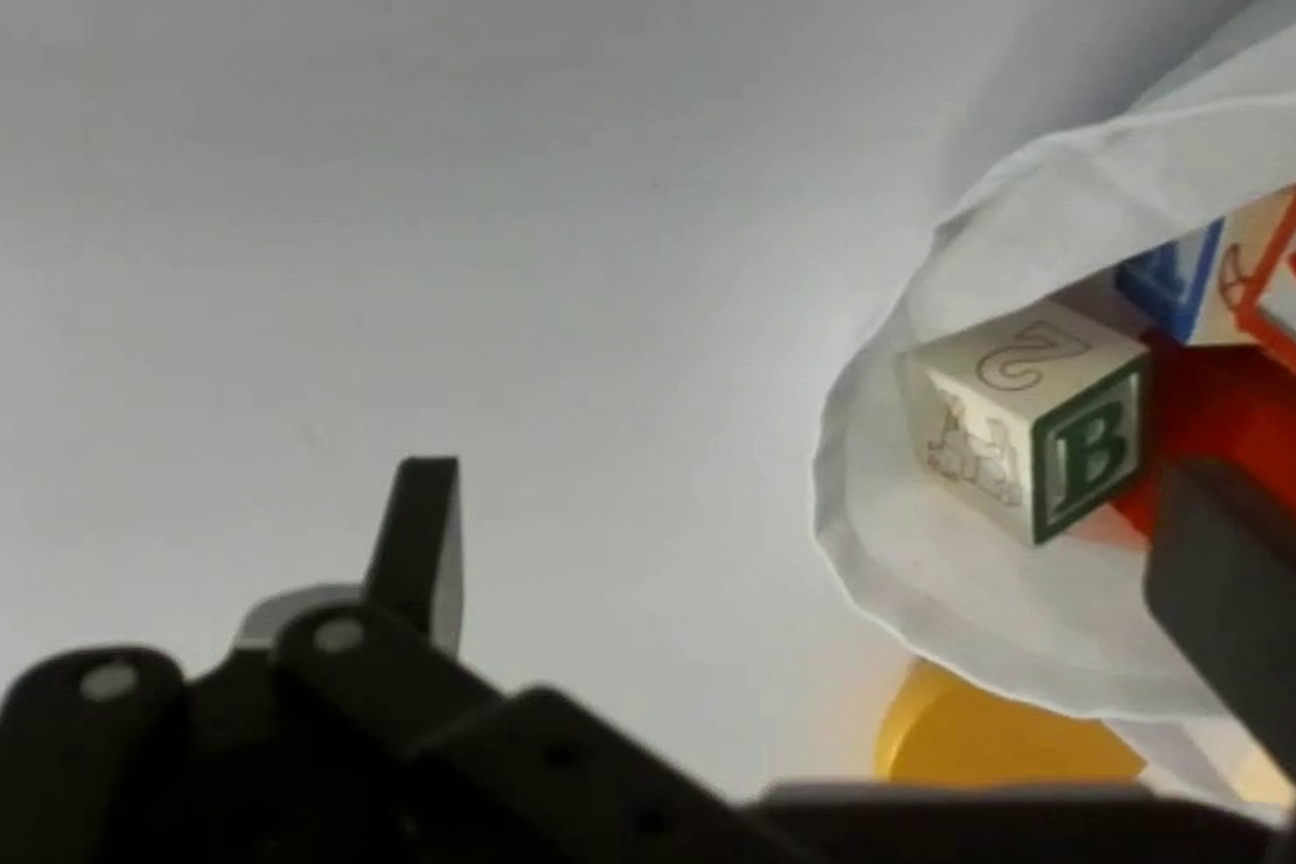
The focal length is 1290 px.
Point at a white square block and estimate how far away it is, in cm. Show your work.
Location: (1027, 388)
Opposite edges: (923, 465), (1147, 384)
Size in the image = √((1147 - 923)² + (465 - 384)²) = 238 px
Actual size ≈ 4.2 cm
Depth = focal length · actual size / size in the image = 1290 · 4.2 / 238 = 22.8 cm
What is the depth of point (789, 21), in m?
0.208
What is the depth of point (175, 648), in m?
0.244
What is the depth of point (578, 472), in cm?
24.5
